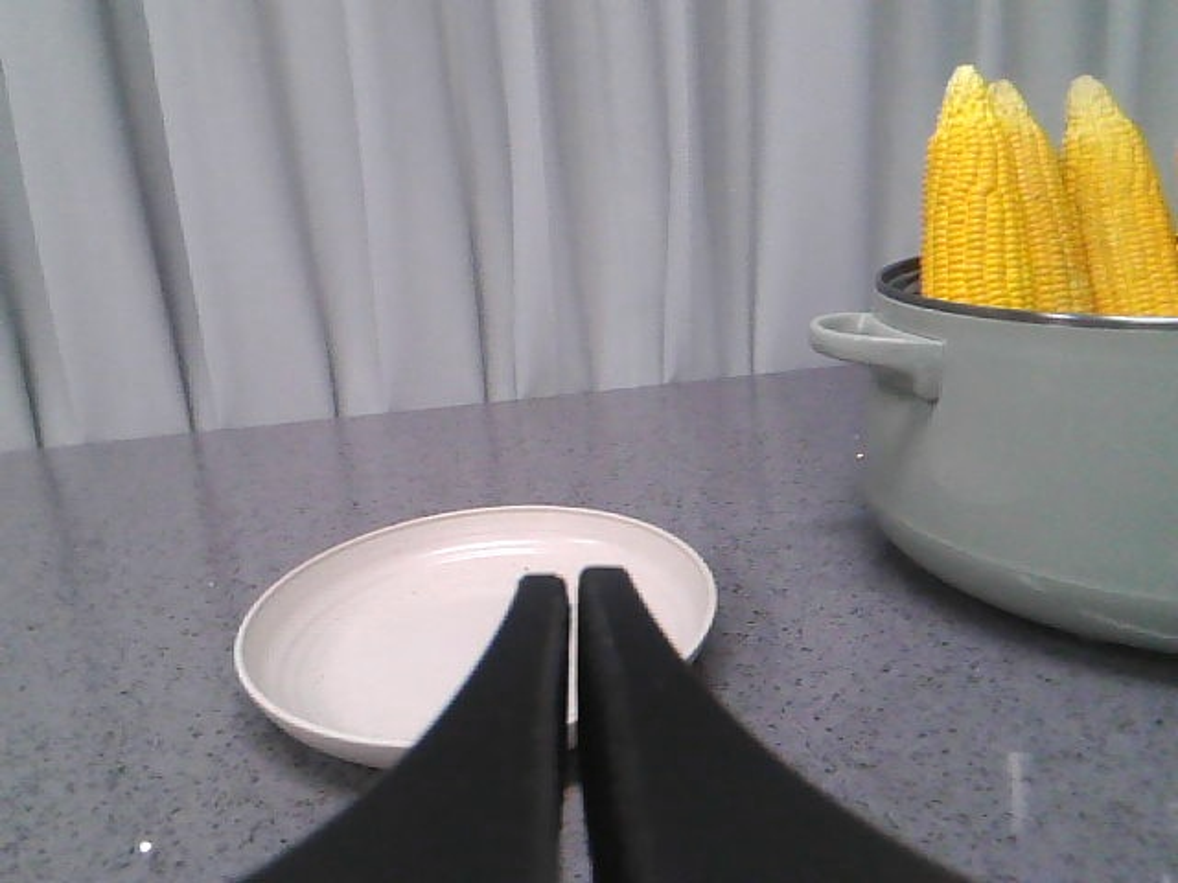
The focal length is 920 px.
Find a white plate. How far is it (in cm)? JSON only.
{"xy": [354, 652], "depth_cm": 39.0}
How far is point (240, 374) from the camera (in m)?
0.769
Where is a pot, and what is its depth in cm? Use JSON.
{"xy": [1024, 427], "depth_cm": 34.0}
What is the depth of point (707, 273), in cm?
78.7
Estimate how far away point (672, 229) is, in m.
0.774
